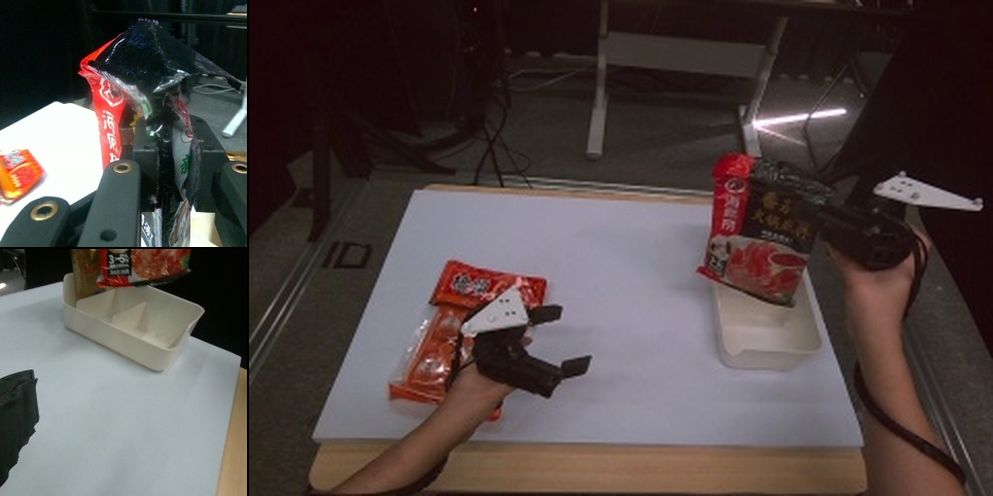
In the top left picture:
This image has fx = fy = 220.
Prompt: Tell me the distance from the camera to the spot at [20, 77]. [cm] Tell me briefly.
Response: Close to 132.8 centimetres.

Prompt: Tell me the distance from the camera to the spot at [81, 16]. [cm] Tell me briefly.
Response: Close to 147.9 centimetres.

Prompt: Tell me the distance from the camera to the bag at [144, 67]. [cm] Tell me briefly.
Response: Close to 8.9 centimetres.

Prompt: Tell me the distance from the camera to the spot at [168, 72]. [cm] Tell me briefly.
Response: Close to 8.2 centimetres.

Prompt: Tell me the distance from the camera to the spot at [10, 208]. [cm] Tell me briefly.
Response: Close to 45.5 centimetres.

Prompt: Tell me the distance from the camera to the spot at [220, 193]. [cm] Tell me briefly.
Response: Close to 7.4 centimetres.

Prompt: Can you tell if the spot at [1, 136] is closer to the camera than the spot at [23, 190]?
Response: no

